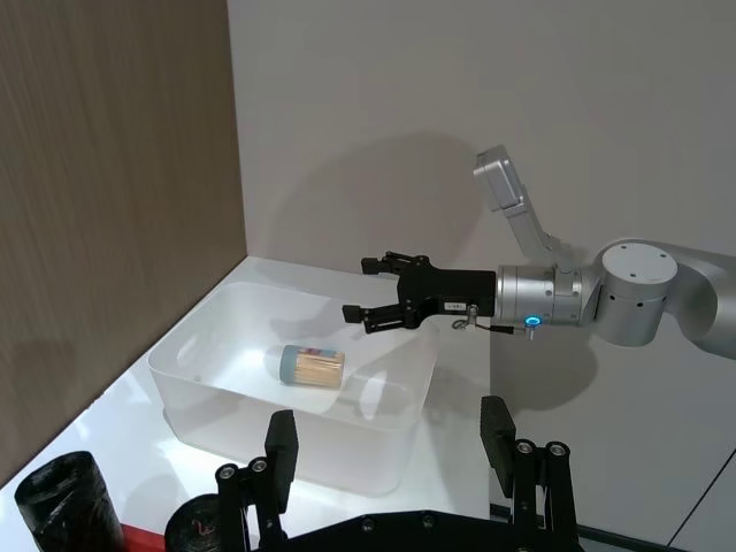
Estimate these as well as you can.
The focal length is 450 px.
Q: Is point (462, 332) located more distant from the camera compared to point (308, 354)?
A: Yes
Q: Depth of point (221, 197) from the viewer? Measure in centimeters.
A: 81.7
Q: Could you estimate how far point (585, 337) is from the camera? Measure in centimeters.
A: 85.7
Q: Tell me how far it is between point (585, 337) and point (308, 354). Measure in centimeters.
A: 55.2
